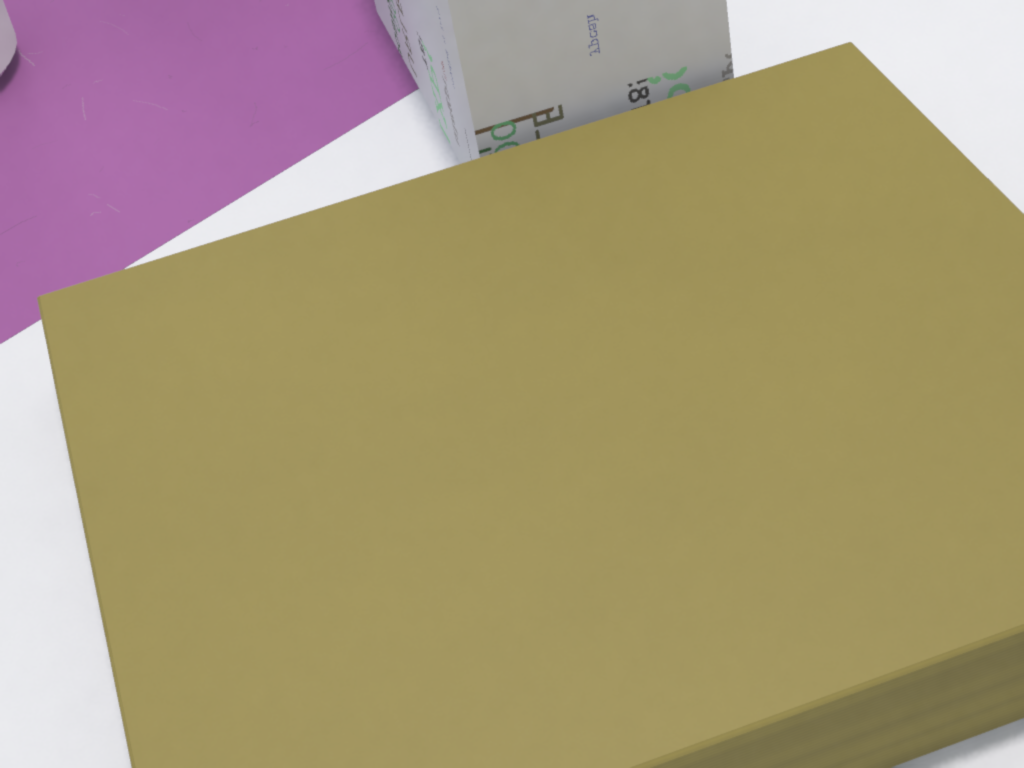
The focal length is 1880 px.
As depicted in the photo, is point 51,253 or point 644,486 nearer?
point 644,486

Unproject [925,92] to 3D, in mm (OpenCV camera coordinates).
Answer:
(107, -75, 484)

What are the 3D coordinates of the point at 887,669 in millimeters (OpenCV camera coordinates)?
(62, 47, 311)

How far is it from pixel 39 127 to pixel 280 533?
0.230 metres

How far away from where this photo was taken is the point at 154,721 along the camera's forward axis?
0.328 metres

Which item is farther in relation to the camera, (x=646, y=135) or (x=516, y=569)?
(x=646, y=135)

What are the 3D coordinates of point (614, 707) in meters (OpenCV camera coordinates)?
(0.017, 0.054, 0.314)

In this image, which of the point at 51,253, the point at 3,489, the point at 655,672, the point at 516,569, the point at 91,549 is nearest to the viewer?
the point at 655,672

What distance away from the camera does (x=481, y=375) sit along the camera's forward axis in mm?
387

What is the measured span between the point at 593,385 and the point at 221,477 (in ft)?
0.252

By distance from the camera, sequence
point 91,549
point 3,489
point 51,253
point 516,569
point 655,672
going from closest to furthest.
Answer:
1. point 655,672
2. point 516,569
3. point 91,549
4. point 3,489
5. point 51,253

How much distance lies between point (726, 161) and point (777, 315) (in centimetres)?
5.9

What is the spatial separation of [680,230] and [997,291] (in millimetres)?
71

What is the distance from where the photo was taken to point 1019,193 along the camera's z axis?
445mm

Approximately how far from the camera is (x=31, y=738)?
36.3 cm

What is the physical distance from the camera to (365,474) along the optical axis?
36.9 centimetres

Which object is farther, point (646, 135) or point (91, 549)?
point (646, 135)

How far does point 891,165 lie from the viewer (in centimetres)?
42.0

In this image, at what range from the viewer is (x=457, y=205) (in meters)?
0.435

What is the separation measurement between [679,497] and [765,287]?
64 mm

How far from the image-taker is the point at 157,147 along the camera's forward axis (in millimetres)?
525

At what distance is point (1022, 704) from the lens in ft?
1.069

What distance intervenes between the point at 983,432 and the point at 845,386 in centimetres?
2.9
